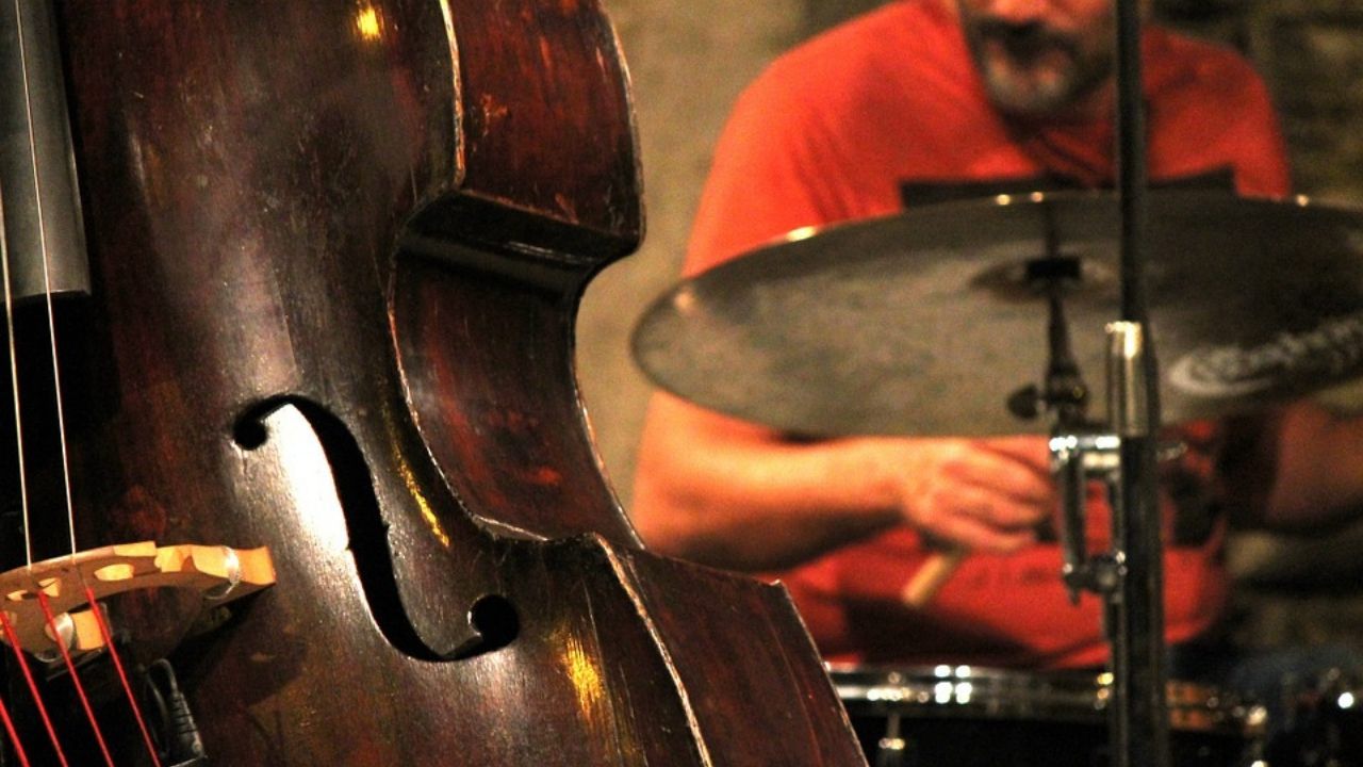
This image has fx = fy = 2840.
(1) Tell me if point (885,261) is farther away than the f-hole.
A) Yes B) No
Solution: A) Yes
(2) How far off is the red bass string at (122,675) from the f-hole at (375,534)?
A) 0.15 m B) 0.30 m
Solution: A) 0.15 m
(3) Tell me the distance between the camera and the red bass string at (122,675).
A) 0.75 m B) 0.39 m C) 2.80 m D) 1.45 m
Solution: D) 1.45 m
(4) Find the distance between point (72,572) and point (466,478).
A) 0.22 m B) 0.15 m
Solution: A) 0.22 m
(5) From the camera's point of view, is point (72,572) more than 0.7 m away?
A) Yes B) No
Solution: A) Yes
